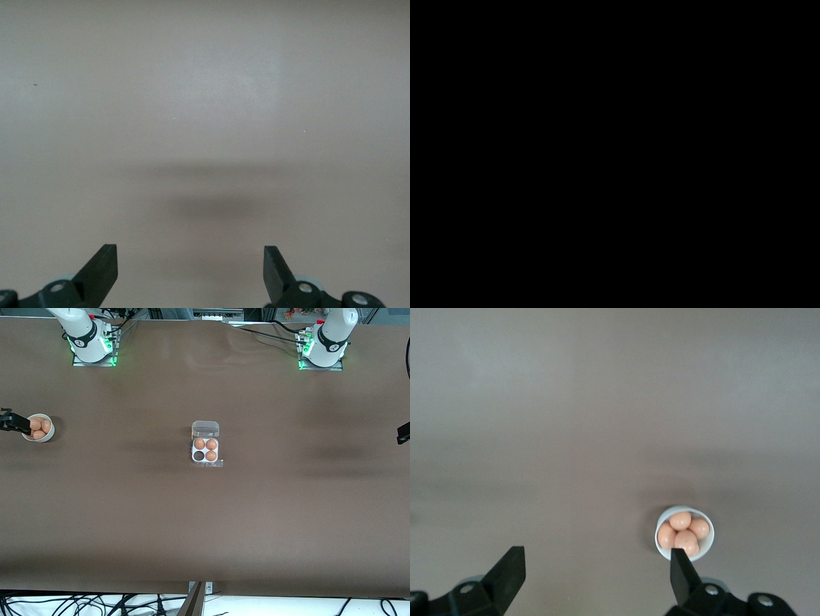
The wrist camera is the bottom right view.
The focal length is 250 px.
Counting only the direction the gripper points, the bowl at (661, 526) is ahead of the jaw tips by 32.5 cm.
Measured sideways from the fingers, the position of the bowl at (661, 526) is 10.4 cm right.
